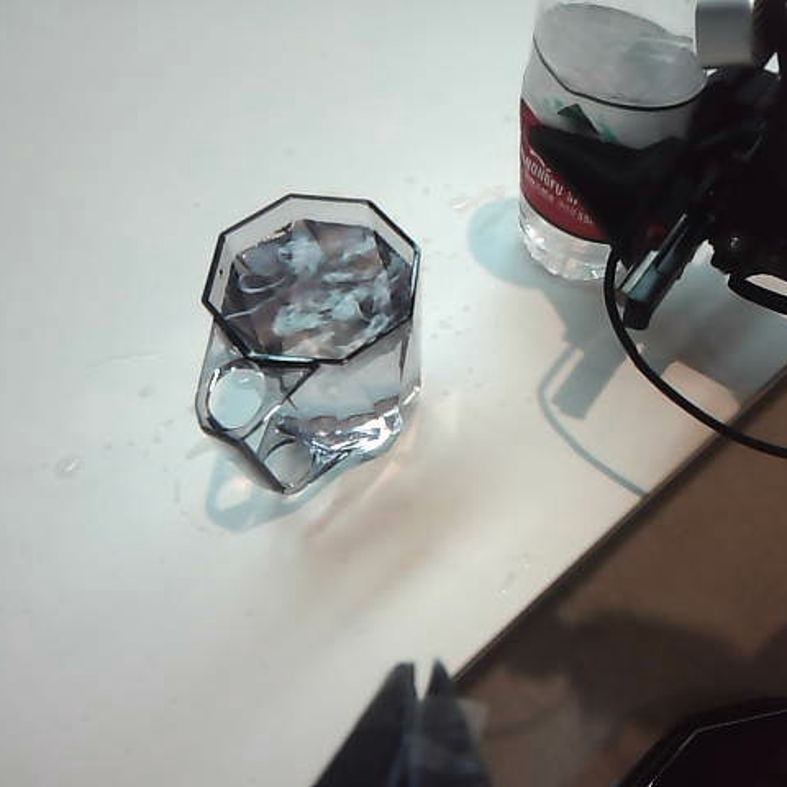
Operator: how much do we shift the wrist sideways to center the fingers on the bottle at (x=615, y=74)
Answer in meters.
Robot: Maybe 0.06 m to the right.
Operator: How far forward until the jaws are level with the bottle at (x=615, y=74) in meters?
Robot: The bottle at (x=615, y=74) is 0.26 m ahead.
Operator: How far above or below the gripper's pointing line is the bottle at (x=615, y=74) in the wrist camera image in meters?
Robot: Move 0.05 m up.
